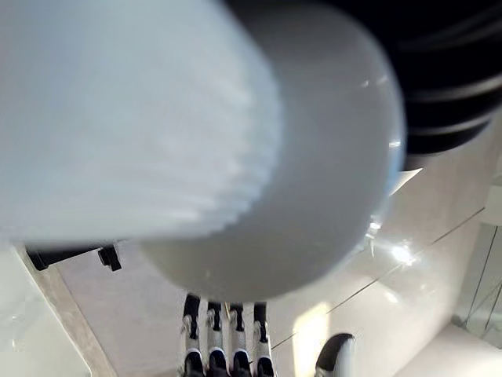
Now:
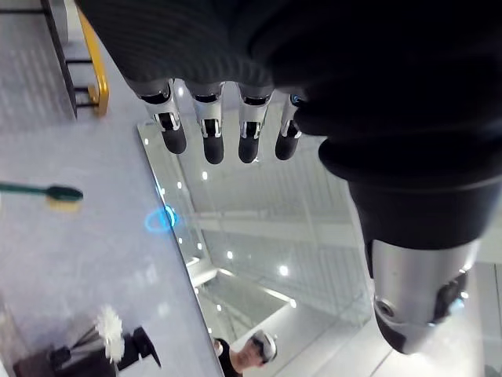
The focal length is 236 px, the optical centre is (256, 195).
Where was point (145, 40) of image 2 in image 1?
on the gripper
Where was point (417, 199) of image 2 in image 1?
on the gripper
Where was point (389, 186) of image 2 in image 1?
on the gripper
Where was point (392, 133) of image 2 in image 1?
on the gripper
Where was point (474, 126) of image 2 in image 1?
on the gripper
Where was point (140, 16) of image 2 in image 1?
on the gripper
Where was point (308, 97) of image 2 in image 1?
on the gripper
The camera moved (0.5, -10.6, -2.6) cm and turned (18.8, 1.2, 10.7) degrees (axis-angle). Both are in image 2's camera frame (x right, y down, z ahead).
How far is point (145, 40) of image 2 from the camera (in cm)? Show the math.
Match in image 1: it moves with the camera, so can't triangulate
Estimated depth: about 7.4 cm
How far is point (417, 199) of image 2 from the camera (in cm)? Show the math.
Match in image 1: it moves with the camera, so can't triangulate
Estimated depth: about 7.2 cm
